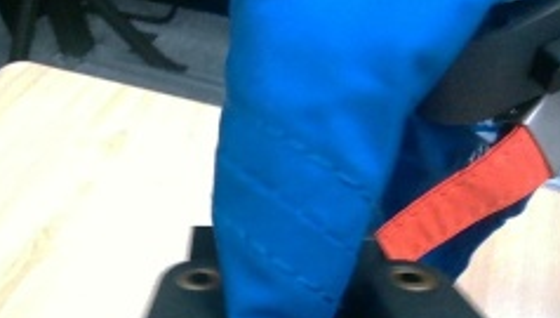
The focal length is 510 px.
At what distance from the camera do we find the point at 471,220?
103mm

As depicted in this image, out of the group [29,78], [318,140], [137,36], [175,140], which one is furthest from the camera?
[137,36]

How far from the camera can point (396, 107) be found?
0.236 feet

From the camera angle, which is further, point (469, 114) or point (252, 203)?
point (469, 114)

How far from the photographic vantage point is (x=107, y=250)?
0.39 m

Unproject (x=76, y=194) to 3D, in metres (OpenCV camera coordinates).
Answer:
(-0.178, 0.031, 0.429)

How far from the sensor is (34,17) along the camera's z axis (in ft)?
4.58

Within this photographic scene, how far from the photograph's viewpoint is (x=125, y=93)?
52.3cm

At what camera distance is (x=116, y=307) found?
35.7 centimetres

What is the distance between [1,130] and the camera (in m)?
0.48

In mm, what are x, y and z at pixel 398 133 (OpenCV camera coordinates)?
(16, -4, 74)

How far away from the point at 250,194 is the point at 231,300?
0.01 m

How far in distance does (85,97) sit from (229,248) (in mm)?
499

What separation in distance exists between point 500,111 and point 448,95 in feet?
0.05

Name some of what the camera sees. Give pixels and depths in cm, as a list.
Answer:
- blue garment (342,76): 6.9 cm

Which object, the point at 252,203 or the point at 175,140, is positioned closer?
the point at 252,203

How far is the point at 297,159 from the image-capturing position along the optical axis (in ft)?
0.20

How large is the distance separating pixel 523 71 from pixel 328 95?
1.82 inches
